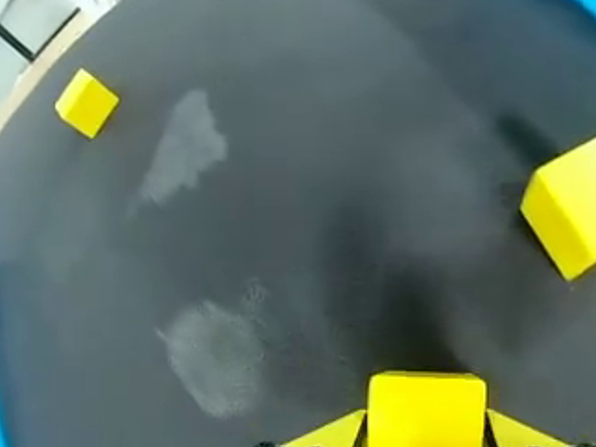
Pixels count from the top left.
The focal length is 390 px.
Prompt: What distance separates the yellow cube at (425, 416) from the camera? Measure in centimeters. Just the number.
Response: 9

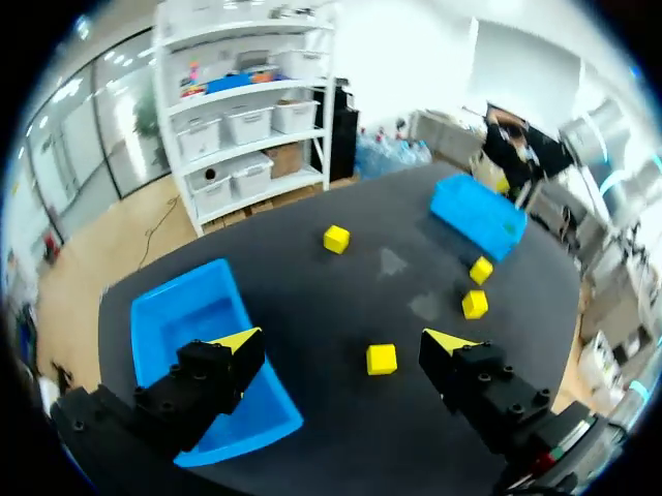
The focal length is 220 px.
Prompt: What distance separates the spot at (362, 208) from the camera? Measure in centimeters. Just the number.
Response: 48

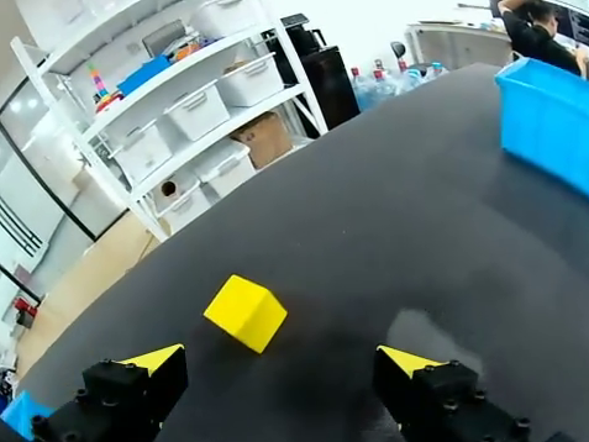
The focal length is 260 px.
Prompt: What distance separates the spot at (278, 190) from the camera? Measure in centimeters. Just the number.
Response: 25

